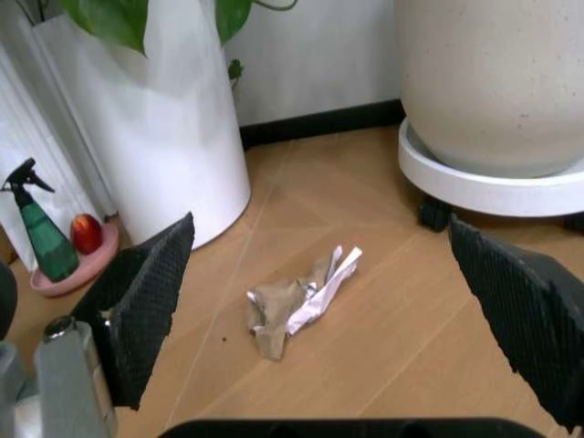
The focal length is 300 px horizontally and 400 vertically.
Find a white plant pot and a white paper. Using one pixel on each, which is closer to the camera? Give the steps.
White plant pot: pixel (155, 116), depth ≈ 59.1 cm
White paper: pixel (315, 306), depth ≈ 47.6 cm
Depths: 47.6 < 59.1
Closer: white paper
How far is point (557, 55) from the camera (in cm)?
37.6
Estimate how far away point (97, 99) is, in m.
0.566
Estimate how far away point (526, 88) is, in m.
0.403
